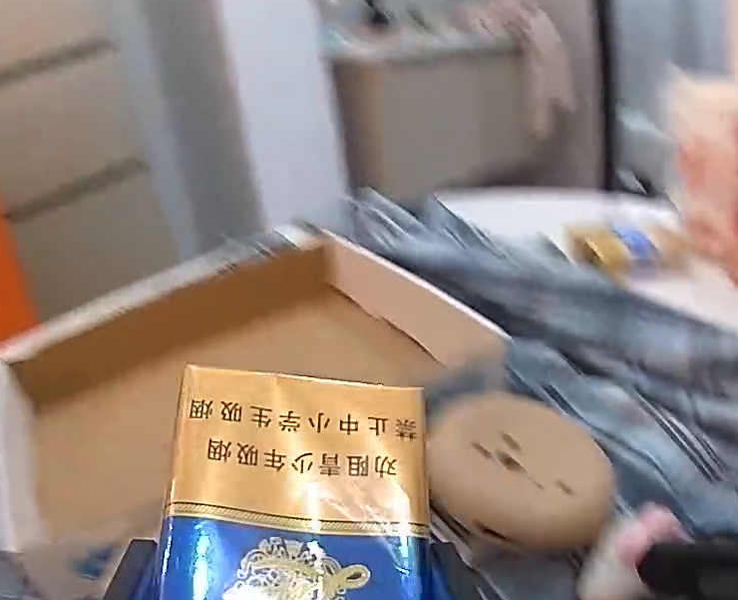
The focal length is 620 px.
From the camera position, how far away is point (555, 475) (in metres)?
0.224

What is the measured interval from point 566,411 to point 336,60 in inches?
53.87

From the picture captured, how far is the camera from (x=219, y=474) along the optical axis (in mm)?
106

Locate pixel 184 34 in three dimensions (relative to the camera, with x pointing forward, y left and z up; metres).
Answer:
(1.336, 0.418, 0.654)

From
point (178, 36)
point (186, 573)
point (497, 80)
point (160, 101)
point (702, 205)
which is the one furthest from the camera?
point (497, 80)

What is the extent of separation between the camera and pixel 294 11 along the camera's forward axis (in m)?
1.273

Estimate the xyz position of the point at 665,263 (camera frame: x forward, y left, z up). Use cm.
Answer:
(43.2, -22.8, 3.5)

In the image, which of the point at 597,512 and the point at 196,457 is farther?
the point at 597,512

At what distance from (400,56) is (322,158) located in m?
0.340

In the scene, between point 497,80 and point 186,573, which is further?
point 497,80

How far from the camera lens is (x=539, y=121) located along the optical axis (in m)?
1.831

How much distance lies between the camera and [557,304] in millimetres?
347

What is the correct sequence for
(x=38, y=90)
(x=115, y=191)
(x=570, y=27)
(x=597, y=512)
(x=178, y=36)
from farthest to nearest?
(x=570, y=27) > (x=178, y=36) > (x=115, y=191) > (x=38, y=90) > (x=597, y=512)

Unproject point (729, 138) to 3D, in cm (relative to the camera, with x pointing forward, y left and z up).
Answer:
(40.1, -27.8, 13.2)

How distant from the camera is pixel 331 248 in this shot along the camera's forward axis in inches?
16.67

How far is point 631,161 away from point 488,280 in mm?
2262

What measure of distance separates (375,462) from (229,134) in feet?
4.411

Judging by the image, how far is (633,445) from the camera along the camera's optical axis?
26.5 cm

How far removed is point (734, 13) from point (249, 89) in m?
1.022

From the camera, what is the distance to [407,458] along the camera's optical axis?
0.117 metres

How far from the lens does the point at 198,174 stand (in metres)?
1.574

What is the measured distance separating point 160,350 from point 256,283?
79 mm
